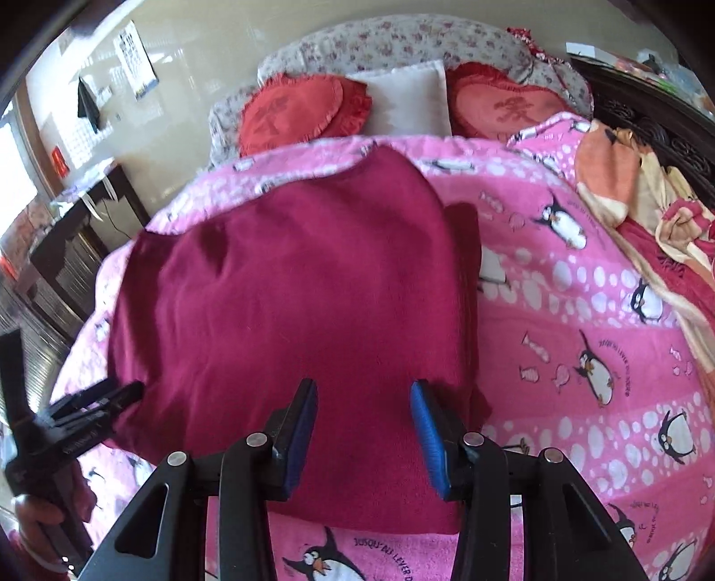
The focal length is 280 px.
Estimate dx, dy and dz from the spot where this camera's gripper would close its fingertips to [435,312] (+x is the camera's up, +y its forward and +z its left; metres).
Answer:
(0.039, 0.003, -0.036)

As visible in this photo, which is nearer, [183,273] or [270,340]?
[270,340]

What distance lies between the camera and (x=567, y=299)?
17.1cm

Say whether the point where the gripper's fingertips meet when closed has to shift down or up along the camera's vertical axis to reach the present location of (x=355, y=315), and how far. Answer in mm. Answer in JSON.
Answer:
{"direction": "up", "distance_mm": 38}

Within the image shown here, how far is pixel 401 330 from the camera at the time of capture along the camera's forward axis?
0.471 feet

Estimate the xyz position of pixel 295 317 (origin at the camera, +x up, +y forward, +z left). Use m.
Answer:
(0.000, 0.175, 0.041)

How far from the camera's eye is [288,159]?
0.332m

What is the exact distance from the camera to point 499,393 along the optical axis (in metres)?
0.141

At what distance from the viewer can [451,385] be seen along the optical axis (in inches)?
4.54

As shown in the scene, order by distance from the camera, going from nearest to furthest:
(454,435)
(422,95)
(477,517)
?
(477,517) < (454,435) < (422,95)

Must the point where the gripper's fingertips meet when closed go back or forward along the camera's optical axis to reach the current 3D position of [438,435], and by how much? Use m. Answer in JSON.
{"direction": "back", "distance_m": 0.052}

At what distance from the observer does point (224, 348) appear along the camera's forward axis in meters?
0.189

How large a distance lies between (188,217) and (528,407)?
1.366 feet

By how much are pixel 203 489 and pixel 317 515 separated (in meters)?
0.083

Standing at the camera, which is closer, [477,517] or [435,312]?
[477,517]

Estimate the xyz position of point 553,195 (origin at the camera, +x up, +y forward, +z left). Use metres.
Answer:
(0.110, 0.185, -0.174)

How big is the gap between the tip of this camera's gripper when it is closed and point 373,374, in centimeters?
1.7

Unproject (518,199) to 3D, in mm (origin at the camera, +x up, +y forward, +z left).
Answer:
(102, 195, -137)

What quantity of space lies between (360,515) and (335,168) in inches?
12.62

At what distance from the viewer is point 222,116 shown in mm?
663

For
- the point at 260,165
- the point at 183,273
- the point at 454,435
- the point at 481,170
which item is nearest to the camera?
the point at 454,435

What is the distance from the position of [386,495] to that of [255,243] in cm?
20.8

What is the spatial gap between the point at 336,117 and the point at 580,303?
1.957ft

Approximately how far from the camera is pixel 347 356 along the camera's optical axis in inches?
6.02

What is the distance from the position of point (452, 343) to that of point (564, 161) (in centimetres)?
38.5

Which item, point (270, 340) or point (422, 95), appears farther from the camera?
point (422, 95)

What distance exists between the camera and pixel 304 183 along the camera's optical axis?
19.8 cm
